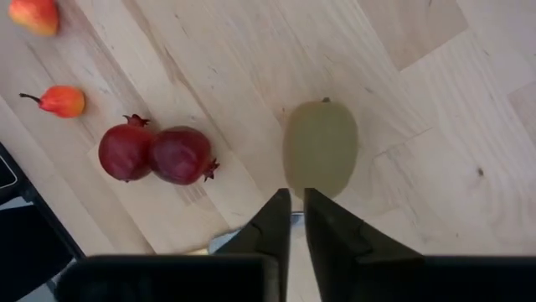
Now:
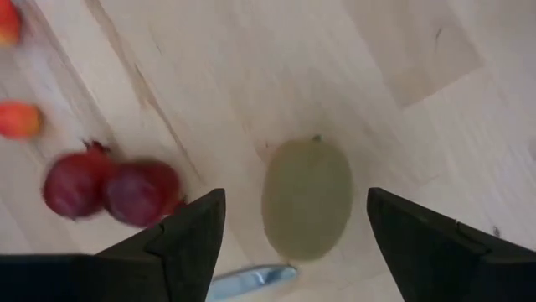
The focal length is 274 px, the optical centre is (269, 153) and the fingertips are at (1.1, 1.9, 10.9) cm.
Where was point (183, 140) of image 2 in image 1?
[211, 111]
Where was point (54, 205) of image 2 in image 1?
[110, 169]
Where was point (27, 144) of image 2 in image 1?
[75, 123]
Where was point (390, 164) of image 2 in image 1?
[389, 119]
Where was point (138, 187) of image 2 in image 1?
[178, 151]
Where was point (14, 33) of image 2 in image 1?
[53, 25]
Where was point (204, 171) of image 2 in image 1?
[231, 136]
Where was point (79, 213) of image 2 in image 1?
[131, 176]
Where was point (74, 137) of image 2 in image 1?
[115, 114]
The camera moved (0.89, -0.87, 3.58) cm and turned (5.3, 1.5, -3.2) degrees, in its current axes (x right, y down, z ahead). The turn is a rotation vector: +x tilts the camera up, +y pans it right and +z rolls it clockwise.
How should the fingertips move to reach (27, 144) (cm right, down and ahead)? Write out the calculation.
In image 1: (75, 123)
Lens distortion: small
With the camera's turn undone = (75, 123) rotated by (-5.3, -1.5, 3.2) degrees = (67, 137)
Parallax in x = 67 - 27 = 40 px
Pixels from centre = 67 - 269 = -202 px
Depth = (focal length * move right - pixels from centre * move ahead) / parallax = (274 * 0.89 - (-202) * 3.58) / 40 = (243.86 - (-723.16)) / 40 = 967.02 / 40 = 24.2 cm
Right of the camera ≈ -21.7 cm
Down from the camera ≈ -0.8 cm
Offset = (right, down, depth) - fingertips = (-21.7, -0.8, 24.2) - (1.1, 1.9, 10.9) = (-22.8, -2.7, 13.3) cm
Between the fingers? no
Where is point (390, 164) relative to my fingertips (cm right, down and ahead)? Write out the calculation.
In image 1: (389, 119)
Lens distortion: small
With the camera's turn undone = (389, 119) rotated by (-5.3, -1.5, 3.2) degrees = (381, 151)
Parallax in y = 151 - 164 = -13 px
Pixels from centre = 151 - 153 = -2 px
Depth = (focal length * move down - pixels from centre * move ahead) / parallax = (274 * (-0.87) - (-2) * 3.58) / (-13) = (-238.38 - (-7.16)) / (-13) = -231.22 / (-13) = 17.8 cm
Right of the camera = (x - centre x) * depth / focal length = (390 - 269) * 17.8 / 274 = 7.9 cm
Down from the camera = (y - centre y) * depth / focal length = (164 - 153) * 17.8 / 274 = 0.7 cm
Offset = (right, down, depth) - fingertips = (7.9, 0.7, 17.8) - (1.1, 1.9, 10.9) = (6.8, -1.2, 6.9) cm
Between the fingers? no
